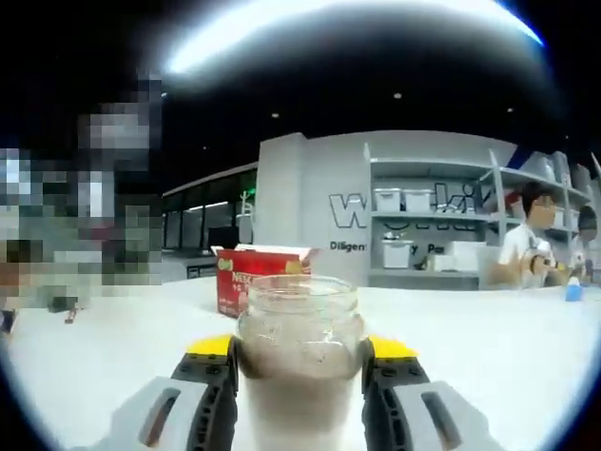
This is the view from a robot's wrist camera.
| camera-nearest of point (304, 310) and point (415, 392) | point (415, 392) |
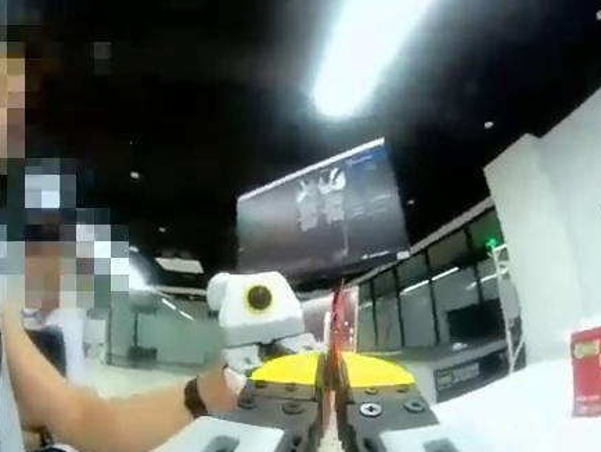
| camera-nearest of point (479, 135) and point (169, 6) | point (169, 6) |
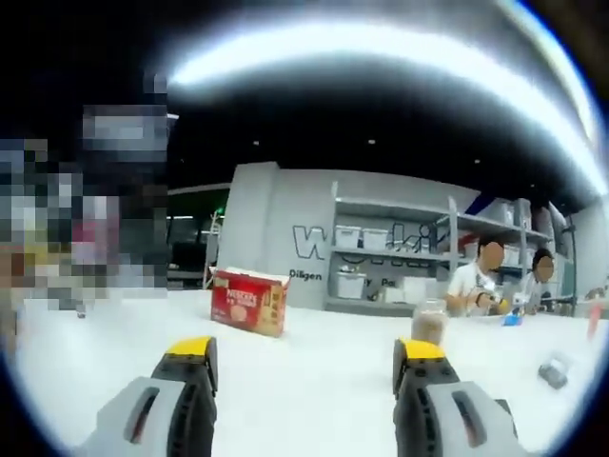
| camera-nearest of point (245, 297) and point (288, 323) | point (245, 297) |
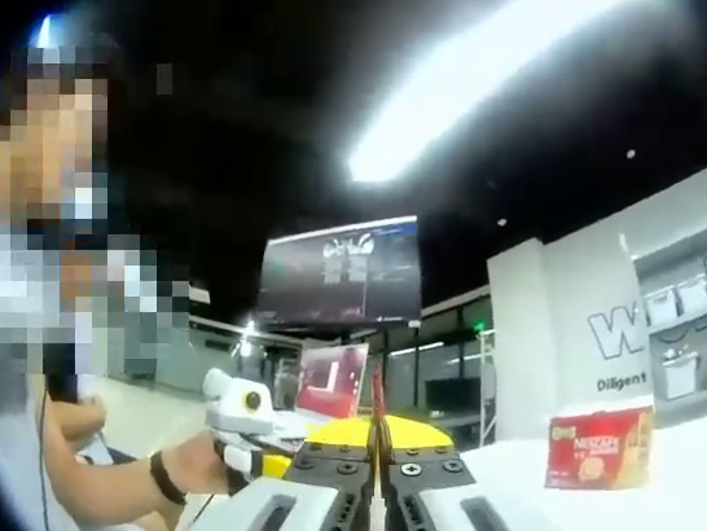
| camera-nearest of point (282, 180) and point (508, 132) | point (508, 132) |
